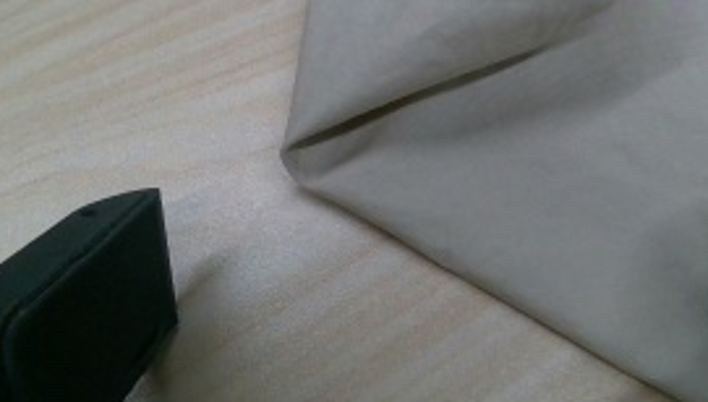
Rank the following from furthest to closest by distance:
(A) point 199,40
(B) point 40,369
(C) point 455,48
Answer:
(A) point 199,40, (C) point 455,48, (B) point 40,369

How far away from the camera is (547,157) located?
0.105 m

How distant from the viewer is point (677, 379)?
88 mm

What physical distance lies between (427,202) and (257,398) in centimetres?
4.4

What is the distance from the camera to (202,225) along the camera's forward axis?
0.107 m

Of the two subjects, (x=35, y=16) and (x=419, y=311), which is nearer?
(x=419, y=311)

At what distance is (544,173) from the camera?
0.103 metres

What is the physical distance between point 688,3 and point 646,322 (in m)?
0.071

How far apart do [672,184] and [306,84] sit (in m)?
0.070

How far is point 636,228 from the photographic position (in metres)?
0.098

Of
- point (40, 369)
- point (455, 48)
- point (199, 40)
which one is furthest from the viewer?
point (199, 40)

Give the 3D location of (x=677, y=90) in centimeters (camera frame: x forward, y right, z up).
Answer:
(10.8, 6.5, 2.2)

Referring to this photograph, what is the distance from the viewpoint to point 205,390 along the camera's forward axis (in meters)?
0.096

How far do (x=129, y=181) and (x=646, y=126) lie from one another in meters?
0.100

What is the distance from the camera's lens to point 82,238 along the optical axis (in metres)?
0.071

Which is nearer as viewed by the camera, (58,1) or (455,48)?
(455,48)

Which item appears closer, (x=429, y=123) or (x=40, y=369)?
(x=40, y=369)

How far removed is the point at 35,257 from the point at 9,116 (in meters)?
0.066

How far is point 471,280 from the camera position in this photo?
0.321 feet

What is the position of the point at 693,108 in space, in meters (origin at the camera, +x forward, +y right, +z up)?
(0.106, 0.067, 0.018)

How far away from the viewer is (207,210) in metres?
0.108

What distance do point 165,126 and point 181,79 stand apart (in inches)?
0.45

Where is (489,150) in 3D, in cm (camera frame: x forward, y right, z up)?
(10.6, 2.6, 1.0)
